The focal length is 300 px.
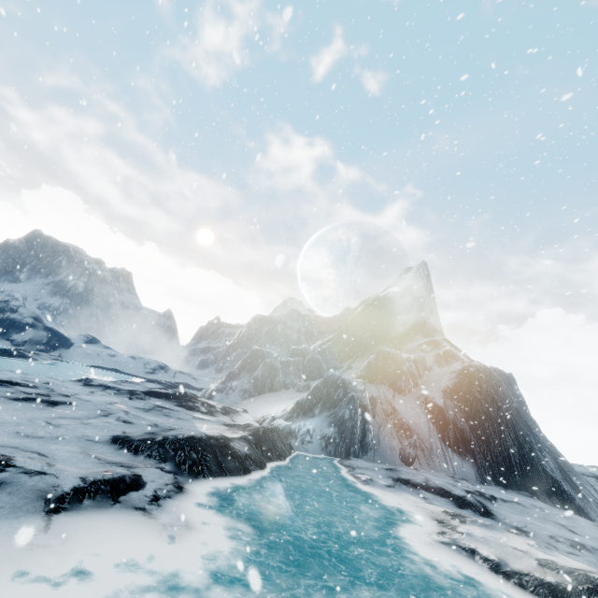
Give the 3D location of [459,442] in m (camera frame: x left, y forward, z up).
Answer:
(-13.07, 24.39, -11.70)

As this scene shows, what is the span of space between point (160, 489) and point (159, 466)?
1.56m

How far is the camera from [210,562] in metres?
6.25

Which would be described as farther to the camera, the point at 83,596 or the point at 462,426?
the point at 462,426

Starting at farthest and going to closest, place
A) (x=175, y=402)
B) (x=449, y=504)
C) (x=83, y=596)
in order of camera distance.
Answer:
(x=175, y=402) → (x=449, y=504) → (x=83, y=596)

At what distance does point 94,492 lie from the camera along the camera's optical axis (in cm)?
718

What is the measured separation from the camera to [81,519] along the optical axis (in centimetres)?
632

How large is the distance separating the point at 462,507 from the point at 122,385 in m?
23.4

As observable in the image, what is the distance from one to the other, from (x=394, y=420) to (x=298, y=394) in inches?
435

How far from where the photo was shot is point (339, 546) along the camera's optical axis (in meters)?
8.59

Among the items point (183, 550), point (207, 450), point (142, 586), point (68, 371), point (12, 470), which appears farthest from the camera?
point (68, 371)

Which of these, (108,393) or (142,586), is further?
(108,393)

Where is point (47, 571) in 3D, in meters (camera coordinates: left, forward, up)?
(4.12, 4.89, -4.46)

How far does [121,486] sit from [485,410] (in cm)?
2888

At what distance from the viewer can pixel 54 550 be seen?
532cm

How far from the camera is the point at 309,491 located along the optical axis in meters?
12.8

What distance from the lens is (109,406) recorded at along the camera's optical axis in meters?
16.7

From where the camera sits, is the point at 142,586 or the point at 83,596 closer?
the point at 83,596

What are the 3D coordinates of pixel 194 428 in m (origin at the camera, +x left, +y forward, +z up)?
(5.84, 16.75, -7.25)

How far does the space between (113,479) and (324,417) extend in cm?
1768

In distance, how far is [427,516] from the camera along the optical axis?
12.5 metres

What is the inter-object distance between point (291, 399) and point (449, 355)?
66.4 ft

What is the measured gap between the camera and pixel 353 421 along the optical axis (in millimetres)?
22984
